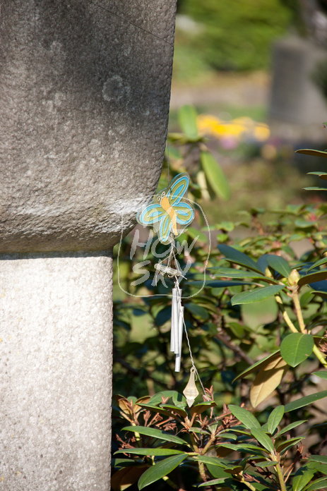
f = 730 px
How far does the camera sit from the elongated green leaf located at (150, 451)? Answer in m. Approximately 1.074 meters
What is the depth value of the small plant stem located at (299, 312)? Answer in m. Approximately 1.195 meters
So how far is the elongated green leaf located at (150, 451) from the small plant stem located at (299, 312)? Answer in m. Approximately 0.333 meters
